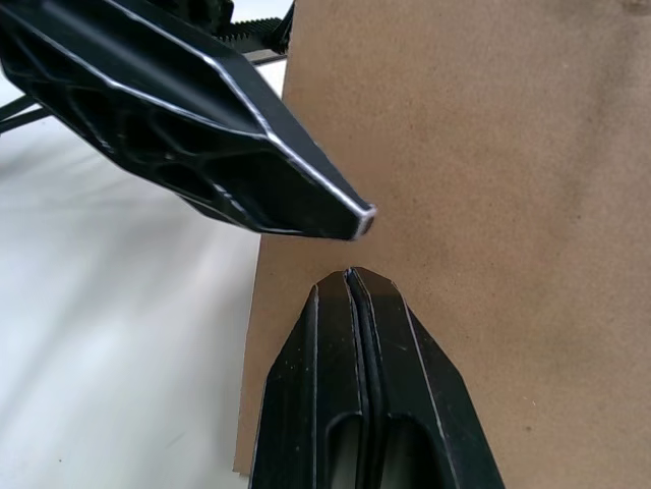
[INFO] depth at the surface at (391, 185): 9.4 centimeters
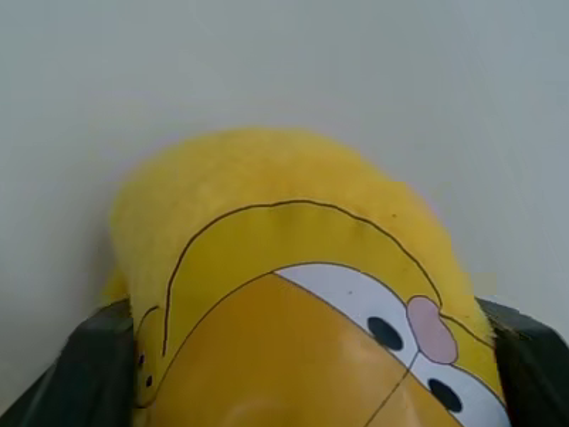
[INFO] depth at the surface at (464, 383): 7.3 centimeters
